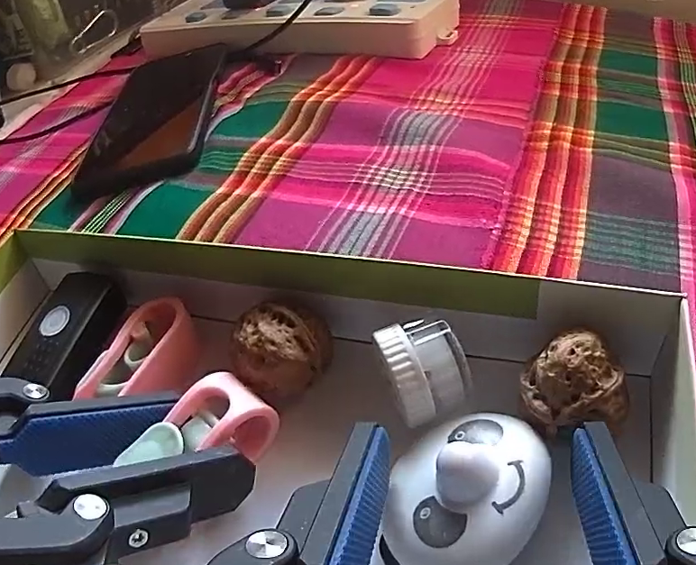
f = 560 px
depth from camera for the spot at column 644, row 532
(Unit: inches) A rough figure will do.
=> Roughly 3 in.
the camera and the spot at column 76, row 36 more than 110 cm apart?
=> Nope.
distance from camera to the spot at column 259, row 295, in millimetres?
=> Roughly 167 mm.
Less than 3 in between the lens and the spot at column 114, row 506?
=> Nope.
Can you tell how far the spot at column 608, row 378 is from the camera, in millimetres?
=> Roughly 115 mm.
